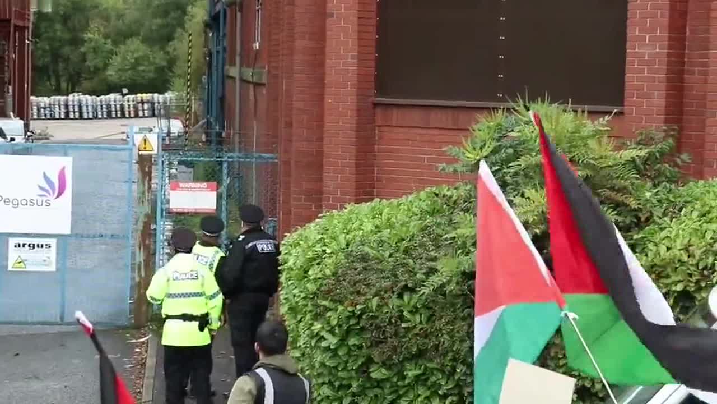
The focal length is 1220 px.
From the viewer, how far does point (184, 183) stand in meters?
14.0

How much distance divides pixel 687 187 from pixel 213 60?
2750 centimetres

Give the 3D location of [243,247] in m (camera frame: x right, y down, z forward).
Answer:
(-1.01, 0.40, 10.62)

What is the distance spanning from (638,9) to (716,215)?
333cm

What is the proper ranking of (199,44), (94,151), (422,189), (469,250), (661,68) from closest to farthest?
(469,250) < (661,68) < (422,189) < (94,151) < (199,44)

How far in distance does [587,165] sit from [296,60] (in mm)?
5755

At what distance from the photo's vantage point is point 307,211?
42.6 feet

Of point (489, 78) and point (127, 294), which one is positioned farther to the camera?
point (127, 294)

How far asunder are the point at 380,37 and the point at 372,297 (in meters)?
4.93

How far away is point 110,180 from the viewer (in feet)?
46.7

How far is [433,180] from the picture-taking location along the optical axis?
11.7 metres

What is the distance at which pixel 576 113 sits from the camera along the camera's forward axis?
975cm

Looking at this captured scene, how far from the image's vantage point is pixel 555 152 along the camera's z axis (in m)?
4.62

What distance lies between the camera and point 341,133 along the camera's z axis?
12.0 metres

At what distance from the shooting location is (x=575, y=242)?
4.45m

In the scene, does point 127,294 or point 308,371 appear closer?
point 308,371

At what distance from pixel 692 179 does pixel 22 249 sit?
8165 millimetres

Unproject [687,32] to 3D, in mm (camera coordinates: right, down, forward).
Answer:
(2691, -1385, 9938)

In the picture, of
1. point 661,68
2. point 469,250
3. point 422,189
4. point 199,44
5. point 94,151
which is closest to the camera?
point 469,250

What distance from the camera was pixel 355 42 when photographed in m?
11.8

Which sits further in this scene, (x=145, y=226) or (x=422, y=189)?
(x=145, y=226)

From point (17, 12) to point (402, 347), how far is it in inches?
1637

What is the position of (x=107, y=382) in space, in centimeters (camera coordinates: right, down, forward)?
(-97, 70, 469)
